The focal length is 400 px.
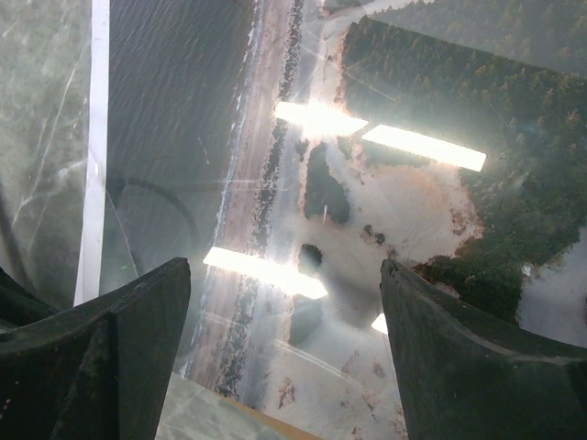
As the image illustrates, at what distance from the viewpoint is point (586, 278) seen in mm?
118

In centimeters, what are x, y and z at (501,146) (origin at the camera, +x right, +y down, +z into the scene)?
(6.8, -2.4, 12.7)

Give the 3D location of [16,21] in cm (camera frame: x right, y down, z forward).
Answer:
(-20.7, -14.9, 29.7)

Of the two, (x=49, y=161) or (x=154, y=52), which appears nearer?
(x=154, y=52)

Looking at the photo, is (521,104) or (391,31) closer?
(521,104)

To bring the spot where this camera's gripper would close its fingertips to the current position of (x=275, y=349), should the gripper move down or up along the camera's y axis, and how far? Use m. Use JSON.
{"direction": "down", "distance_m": 0.042}

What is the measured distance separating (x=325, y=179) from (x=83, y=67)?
19.3 cm

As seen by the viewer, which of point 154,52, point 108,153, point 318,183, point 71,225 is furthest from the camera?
point 71,225

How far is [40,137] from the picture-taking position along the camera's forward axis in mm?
293

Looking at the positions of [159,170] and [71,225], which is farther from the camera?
[71,225]

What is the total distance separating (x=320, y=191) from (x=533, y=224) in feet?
0.254

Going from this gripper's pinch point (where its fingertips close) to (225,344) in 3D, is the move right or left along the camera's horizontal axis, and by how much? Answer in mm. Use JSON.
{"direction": "left", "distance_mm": 31}

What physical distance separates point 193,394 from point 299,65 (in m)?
0.184

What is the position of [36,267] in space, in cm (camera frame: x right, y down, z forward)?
(-20.3, 3.7, 31.4)

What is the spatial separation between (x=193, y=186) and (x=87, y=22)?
14.0 cm

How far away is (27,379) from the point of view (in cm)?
6.3

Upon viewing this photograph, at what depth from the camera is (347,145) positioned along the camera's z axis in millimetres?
156

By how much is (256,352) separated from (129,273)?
0.337ft

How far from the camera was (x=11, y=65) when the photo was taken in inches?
12.11

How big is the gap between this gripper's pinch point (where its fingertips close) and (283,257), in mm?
28

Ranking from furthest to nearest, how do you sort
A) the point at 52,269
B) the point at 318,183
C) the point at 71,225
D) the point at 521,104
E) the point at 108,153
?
the point at 52,269 > the point at 71,225 > the point at 108,153 > the point at 318,183 > the point at 521,104

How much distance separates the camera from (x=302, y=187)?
0.555 feet

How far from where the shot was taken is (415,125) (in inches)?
5.58

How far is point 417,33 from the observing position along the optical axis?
139mm

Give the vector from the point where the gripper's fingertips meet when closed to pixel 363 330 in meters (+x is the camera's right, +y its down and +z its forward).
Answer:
(0.031, 0.026, 0.010)

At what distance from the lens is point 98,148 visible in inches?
9.91

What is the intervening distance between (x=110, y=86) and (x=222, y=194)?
0.111 metres
